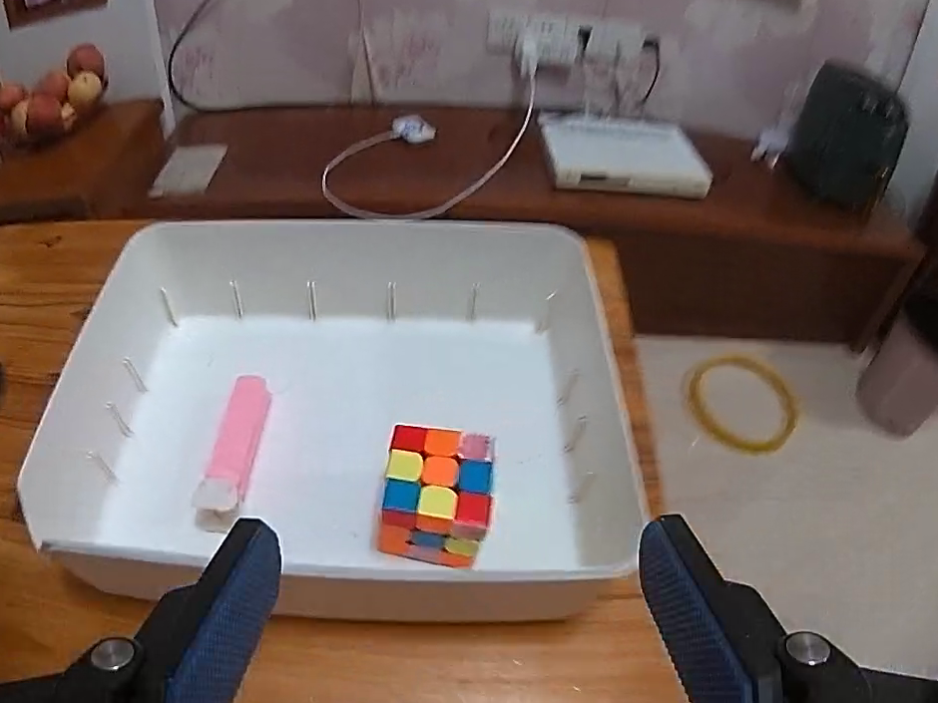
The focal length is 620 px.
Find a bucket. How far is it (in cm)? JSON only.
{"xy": [915, 359], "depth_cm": 105.8}
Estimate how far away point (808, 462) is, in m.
1.152
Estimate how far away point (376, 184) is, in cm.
107.8
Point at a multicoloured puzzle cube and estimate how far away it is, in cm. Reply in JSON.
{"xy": [439, 472], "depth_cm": 30.5}
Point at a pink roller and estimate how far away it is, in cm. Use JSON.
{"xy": [223, 490], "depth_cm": 32.0}
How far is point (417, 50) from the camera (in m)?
1.209
